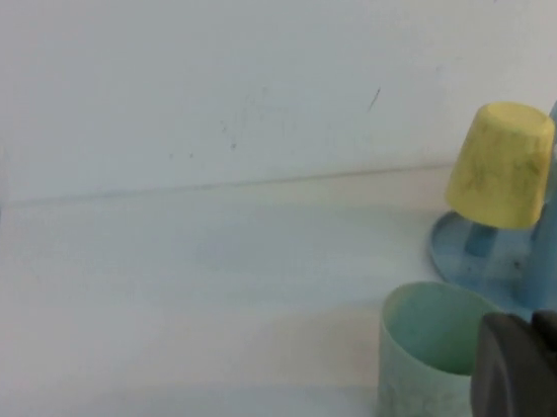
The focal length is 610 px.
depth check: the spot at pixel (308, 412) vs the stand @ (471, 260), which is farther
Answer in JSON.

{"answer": "stand @ (471, 260)"}

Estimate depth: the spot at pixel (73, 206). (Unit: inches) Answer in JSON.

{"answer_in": 21.5}

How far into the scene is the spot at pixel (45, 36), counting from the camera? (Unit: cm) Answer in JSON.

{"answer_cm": 46.5}

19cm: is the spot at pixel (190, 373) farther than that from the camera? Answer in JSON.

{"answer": true}

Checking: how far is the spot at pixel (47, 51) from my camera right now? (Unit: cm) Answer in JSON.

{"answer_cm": 47.1}

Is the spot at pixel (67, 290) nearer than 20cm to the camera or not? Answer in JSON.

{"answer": false}

